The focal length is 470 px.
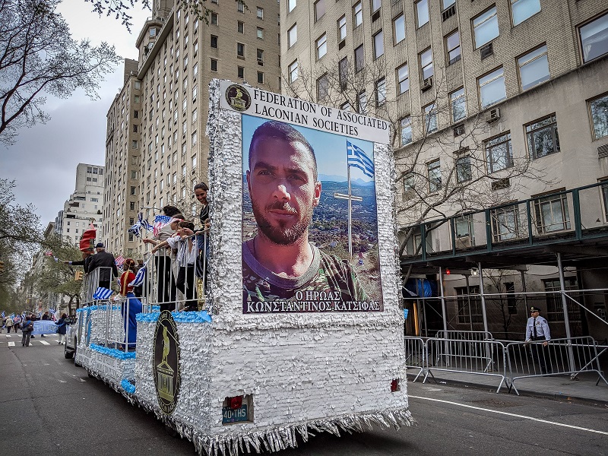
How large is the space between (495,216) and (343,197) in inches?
510

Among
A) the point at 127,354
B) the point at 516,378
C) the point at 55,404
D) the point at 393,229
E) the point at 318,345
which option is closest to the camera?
the point at 318,345

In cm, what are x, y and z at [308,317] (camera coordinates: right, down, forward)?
(4, 94, 490)

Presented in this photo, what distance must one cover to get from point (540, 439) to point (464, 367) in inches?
323

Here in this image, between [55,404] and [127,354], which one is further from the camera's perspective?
[55,404]

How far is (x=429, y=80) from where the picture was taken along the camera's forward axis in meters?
24.5

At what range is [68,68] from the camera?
17.5m

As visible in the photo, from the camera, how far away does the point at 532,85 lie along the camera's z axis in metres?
20.2

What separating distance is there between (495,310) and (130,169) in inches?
2321

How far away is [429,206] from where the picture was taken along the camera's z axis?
59.7ft

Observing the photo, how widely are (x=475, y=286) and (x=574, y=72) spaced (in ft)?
33.5

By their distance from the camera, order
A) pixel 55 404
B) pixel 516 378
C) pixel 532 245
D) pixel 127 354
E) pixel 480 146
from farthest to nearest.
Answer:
pixel 480 146
pixel 532 245
pixel 516 378
pixel 55 404
pixel 127 354

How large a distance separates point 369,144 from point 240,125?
5.92 feet

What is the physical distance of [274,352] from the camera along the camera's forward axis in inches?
183

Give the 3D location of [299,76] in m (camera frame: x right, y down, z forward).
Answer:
(-0.28, -10.06, 30.98)

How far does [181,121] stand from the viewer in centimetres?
4984

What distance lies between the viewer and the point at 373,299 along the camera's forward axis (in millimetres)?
5449

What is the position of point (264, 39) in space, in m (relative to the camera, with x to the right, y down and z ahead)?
(-4.48, -21.21, 52.47)

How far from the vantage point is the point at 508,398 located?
10125 millimetres

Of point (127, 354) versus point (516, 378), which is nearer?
point (127, 354)

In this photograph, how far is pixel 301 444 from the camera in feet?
17.9

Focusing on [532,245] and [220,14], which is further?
[220,14]

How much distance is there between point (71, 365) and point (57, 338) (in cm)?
2117
